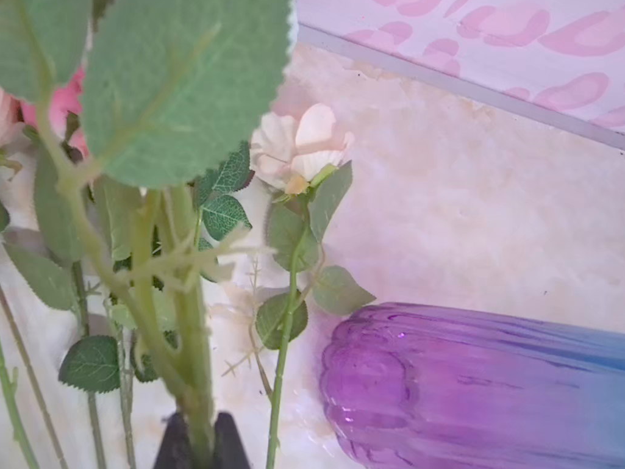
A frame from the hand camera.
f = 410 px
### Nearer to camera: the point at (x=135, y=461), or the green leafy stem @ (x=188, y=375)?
That would be the green leafy stem @ (x=188, y=375).

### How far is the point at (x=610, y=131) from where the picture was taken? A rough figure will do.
The point at (x=610, y=131) sits about 58 cm away.

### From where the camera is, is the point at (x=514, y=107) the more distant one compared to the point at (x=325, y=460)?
Yes.

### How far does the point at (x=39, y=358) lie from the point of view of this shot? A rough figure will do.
Looks like 22 cm.

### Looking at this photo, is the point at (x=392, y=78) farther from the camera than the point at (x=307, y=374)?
Yes.

